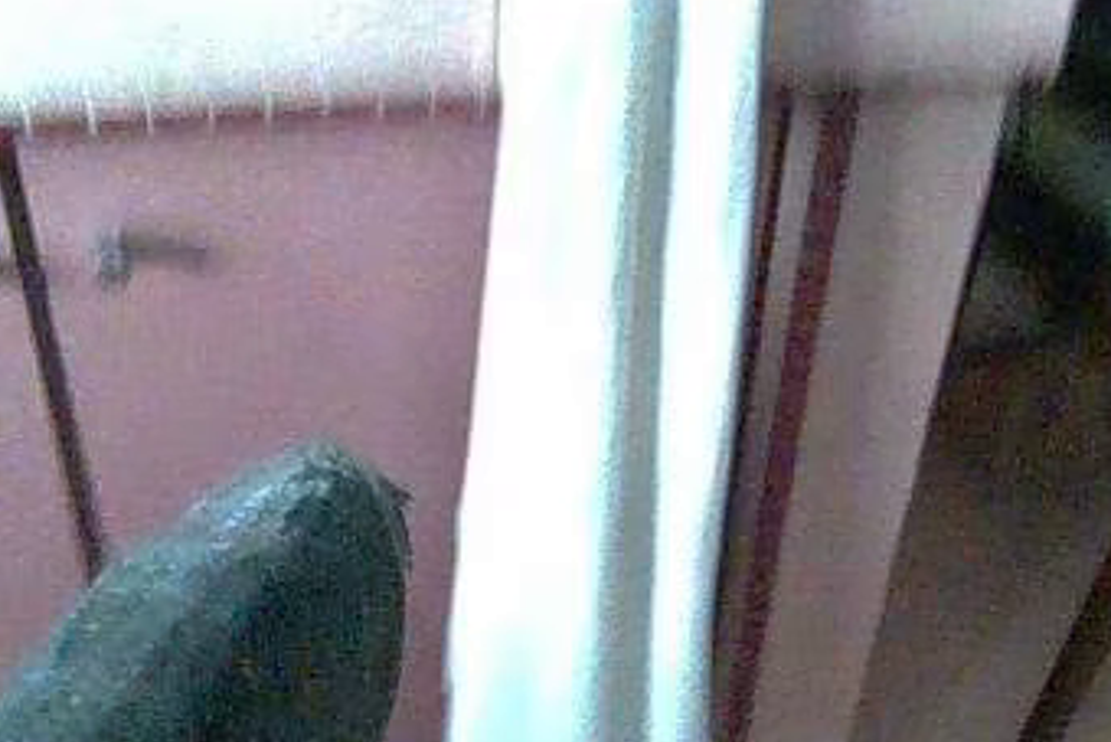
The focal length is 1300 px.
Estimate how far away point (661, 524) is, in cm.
60.5
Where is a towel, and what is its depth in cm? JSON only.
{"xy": [593, 488], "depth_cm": 57.9}
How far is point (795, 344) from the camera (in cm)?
70.0
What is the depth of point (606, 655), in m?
0.640
